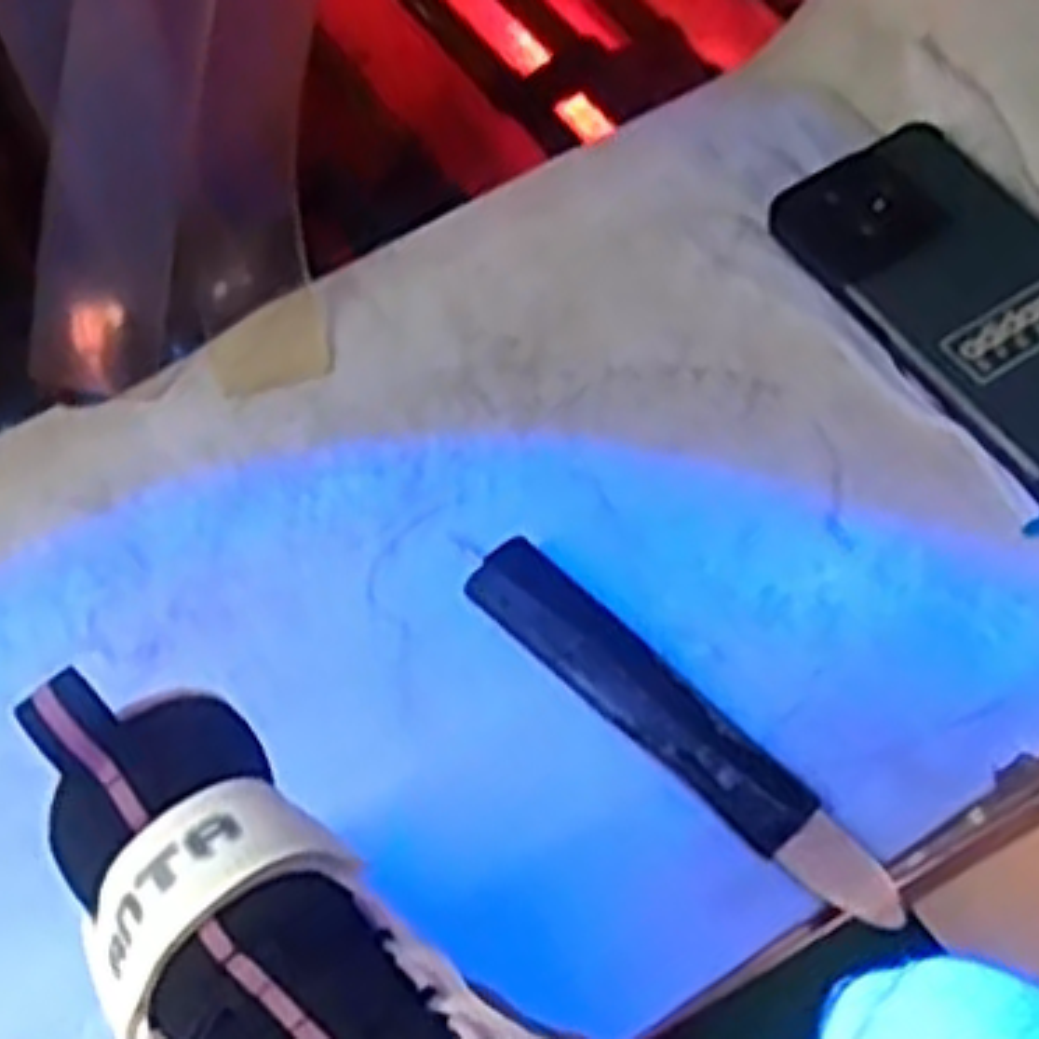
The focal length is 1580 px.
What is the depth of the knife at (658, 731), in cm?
49.5
